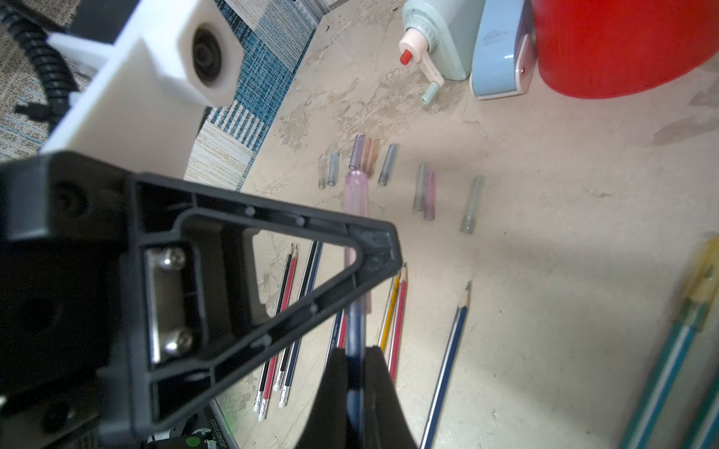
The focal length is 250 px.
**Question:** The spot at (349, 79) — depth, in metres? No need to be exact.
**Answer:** 0.42

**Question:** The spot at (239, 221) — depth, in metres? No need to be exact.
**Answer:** 0.08

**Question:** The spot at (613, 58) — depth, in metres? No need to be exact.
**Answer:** 0.17

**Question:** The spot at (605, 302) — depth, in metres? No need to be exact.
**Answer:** 0.15

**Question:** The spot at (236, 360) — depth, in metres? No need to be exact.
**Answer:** 0.08

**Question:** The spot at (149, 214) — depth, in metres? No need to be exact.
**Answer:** 0.08

